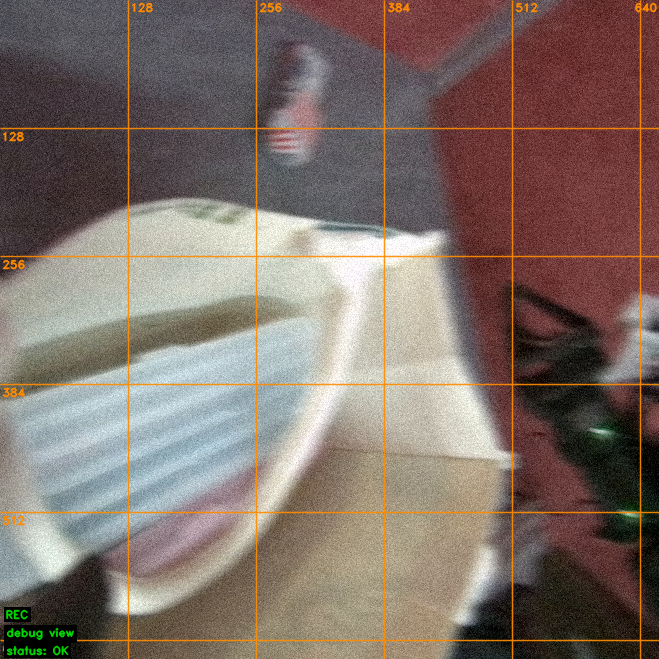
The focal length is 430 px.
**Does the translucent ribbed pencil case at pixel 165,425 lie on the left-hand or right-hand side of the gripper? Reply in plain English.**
Going by the photo, left.

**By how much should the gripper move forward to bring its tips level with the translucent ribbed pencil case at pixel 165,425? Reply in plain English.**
Approximately 4.9 inches.

